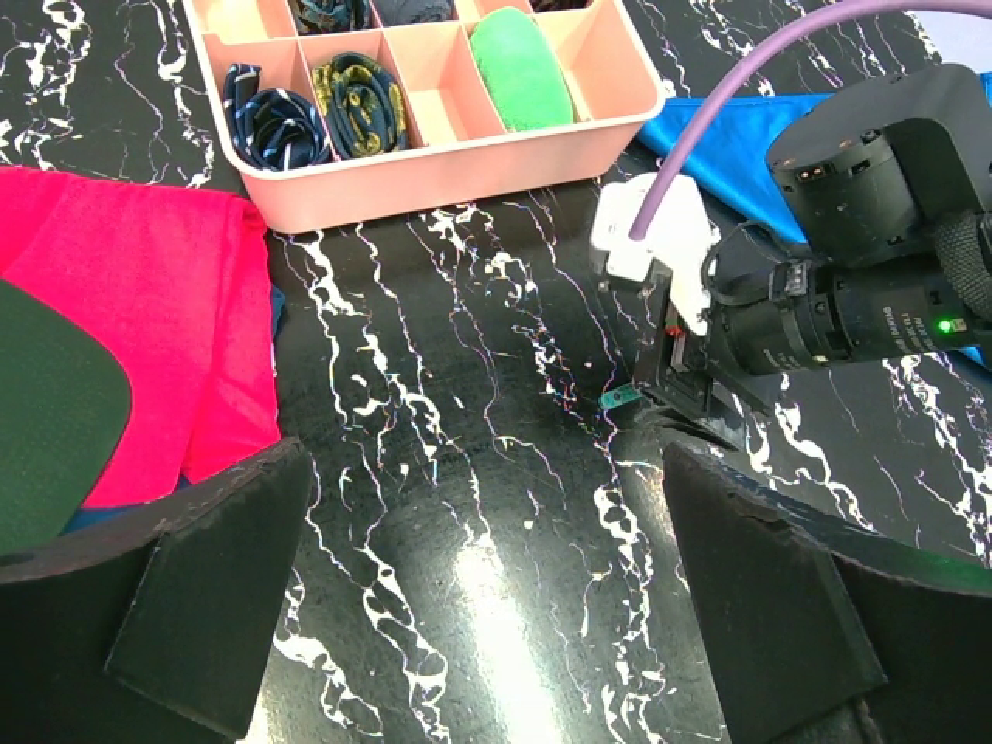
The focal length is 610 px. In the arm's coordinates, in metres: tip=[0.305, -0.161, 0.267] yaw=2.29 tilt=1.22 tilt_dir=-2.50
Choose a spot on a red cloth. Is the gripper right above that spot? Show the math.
Red cloth: at (157, 270)
Going straight down, the gripper lands at: (408, 541)
Error right in the image ≈ -0.165 m
Error up in the image ≈ 0.153 m
Image right, in the arm's axes = (cos(yaw), sin(yaw)) = (cos(2.29), sin(2.29)) = (-0.659, 0.752)
Image up, in the arm's axes = (-sin(yaw), cos(yaw)) = (-0.752, -0.659)
Move = error right · image right + error up · image up = -0.165 · (-0.659, 0.752) + 0.153 · (-0.752, -0.659) = (-0.006, -0.225) m
New position = tip + move = (0.305, -0.161) + (-0.006, -0.225) = (0.299, -0.386) m
Length of the move = √((-0.006)² + (-0.225)²) = 0.225 m
Lined up (within 0.02 m)? 0.225 ≥ 0.02, so no
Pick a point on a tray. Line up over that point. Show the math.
Tray: at (462, 158)
Going straight down, the gripper lands at: (408, 541)
Error right in the image ≈ 0.017 m
Error up in the image ≈ 0.243 m
Image right, in the arm's axes = (cos(yaw), sin(yaw)) = (cos(2.29), sin(2.29)) = (-0.659, 0.752)
Image up, in the arm's axes = (-sin(yaw), cos(yaw)) = (-0.752, -0.659)
Move = error right · image right + error up · image up = 0.017 · (-0.659, 0.752) + 0.243 · (-0.752, -0.659) = (-0.194, -0.147) m
New position = tip + move = (0.305, -0.161) + (-0.194, -0.147) = (0.111, -0.308) m
Length of the move = √((-0.194)² + (-0.147)²) = 0.243 m
Already lined up (within 0.02 m)? 0.243 ≥ 0.02, so no
